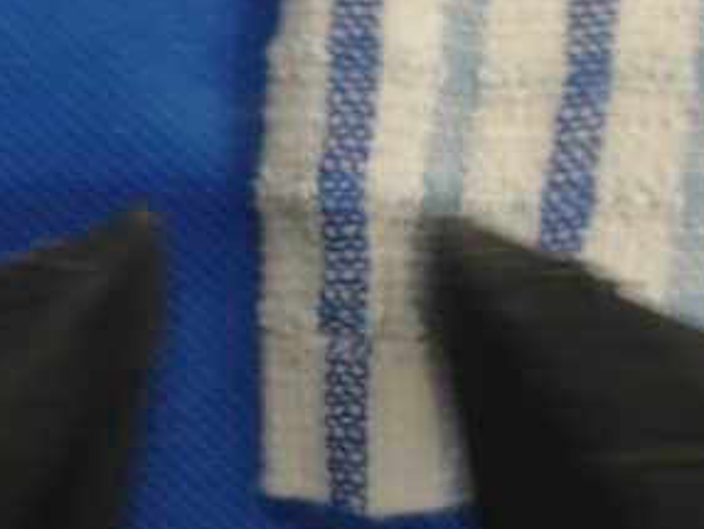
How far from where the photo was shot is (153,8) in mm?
169

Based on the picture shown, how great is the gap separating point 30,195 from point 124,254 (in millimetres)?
26

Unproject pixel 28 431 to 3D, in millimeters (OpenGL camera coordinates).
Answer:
(-24, -12, -115)

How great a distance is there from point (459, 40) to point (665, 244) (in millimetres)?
31

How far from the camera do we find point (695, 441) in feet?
0.326

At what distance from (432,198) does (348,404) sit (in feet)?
0.077

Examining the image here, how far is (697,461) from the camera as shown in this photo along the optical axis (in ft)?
0.317

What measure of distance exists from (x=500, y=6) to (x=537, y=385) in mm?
59

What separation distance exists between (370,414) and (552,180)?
3.1cm

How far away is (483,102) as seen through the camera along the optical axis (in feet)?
0.538

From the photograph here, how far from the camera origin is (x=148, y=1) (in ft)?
0.553

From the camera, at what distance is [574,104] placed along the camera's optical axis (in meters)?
0.166

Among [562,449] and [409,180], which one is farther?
[409,180]

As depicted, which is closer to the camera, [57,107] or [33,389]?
[33,389]

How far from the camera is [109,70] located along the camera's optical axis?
168mm

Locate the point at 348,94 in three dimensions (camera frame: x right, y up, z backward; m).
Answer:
(0.000, 0.018, -0.161)

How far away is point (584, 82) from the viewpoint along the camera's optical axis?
6.55 inches

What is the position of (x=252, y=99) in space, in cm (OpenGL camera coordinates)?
(-1.1, 1.8, -17.0)

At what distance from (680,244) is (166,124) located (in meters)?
0.057

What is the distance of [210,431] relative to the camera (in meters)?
0.173
